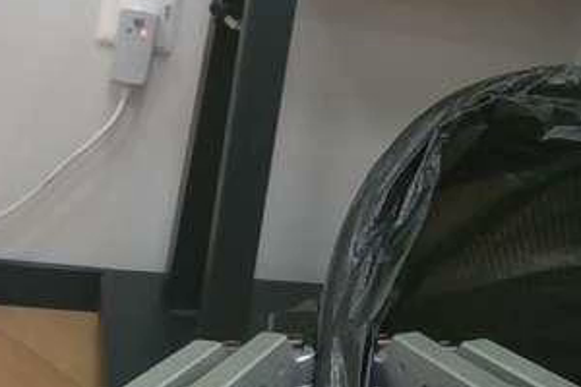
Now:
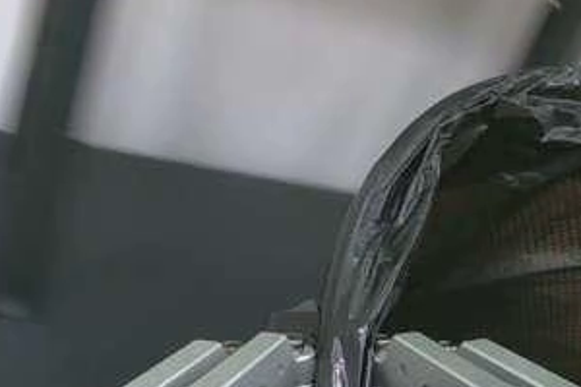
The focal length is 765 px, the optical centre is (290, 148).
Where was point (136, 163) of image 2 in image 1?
[272, 289]
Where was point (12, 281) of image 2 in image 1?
out of view
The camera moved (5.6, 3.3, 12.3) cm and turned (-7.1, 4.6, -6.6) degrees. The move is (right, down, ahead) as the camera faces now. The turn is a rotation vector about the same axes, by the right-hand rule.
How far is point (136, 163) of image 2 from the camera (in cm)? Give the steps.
Match in image 1: (272, 289)
Lens distortion: small
Without the rotation = (272, 289) rotated by (7.1, -4.6, 6.6) degrees = (201, 187)
Disparity in x = 201 - 136 = 65 px
Pixels from centre = 201 - 290 = -89 px
Depth = (focal length · move right - pixels from centre · move ahead) / disparity = (765 · 5.6 - (-89) · 12.3) / 65 = (4284 - (-1094.7)) / 65 = 5378.7 / 65 = 82.7 cm
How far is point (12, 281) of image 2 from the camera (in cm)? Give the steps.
Match in image 1: out of view, so can't triangulate
Depth ≈ 55.3 cm
